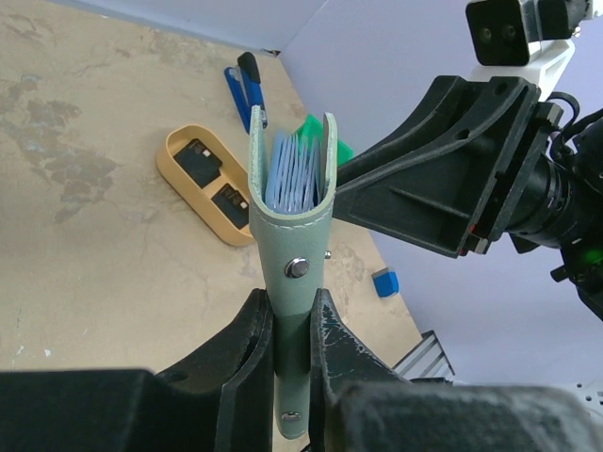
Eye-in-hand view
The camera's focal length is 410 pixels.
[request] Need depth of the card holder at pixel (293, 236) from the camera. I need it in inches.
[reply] approximately 3.9 inches
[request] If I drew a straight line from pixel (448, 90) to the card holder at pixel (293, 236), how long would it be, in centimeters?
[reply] approximately 18.4 centimeters
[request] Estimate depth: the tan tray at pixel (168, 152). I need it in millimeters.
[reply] approximately 540 millimeters
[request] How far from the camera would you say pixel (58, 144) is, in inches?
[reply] approximately 19.3 inches
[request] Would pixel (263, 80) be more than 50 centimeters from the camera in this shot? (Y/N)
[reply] Y
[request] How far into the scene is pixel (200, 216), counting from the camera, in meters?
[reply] approximately 0.575 meters
